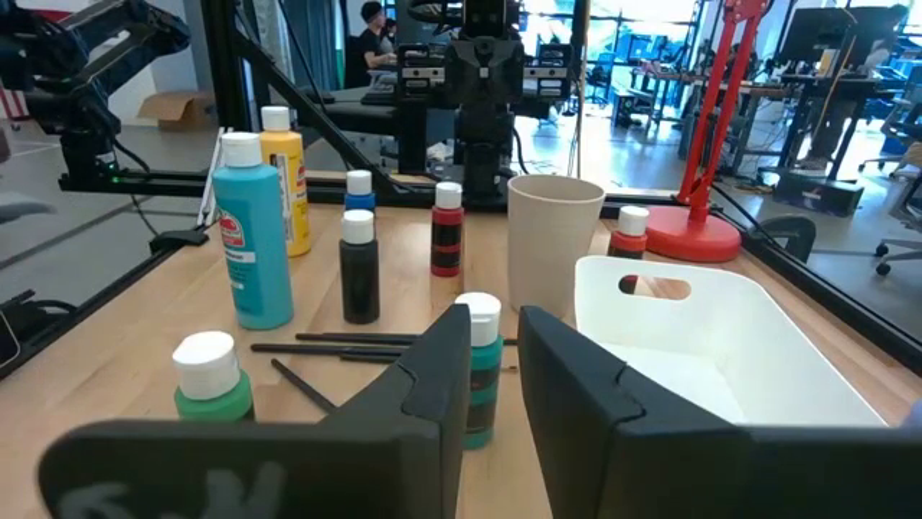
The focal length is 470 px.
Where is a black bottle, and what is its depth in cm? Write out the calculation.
Position in the image: (356, 244)
Edge pixels: (358, 209), (360, 323)
Apparent size = √((360 − 358)² + (323 − 209)²) = 114 px
Actual size ≈ 10.2 cm
Depth = focal length × actual size / apparent size = 470 × 10.2 / 114 = 42.1 cm
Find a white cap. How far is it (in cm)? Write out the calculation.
Position in the image: (484, 304)
Edge pixels: (474, 293), (493, 342)
Apparent size = √((493 − 474)² + (342 − 293)²) = 53 px
Actual size ≈ 3.1 cm
Depth = focal length × actual size / apparent size = 470 × 3.1 / 53 = 27.5 cm
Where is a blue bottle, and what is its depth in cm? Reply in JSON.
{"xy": [248, 199], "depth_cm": 35.1}
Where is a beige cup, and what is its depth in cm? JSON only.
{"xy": [555, 202], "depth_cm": 40.2}
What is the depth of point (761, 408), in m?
0.319
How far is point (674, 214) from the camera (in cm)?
66.1
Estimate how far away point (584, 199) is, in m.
0.445
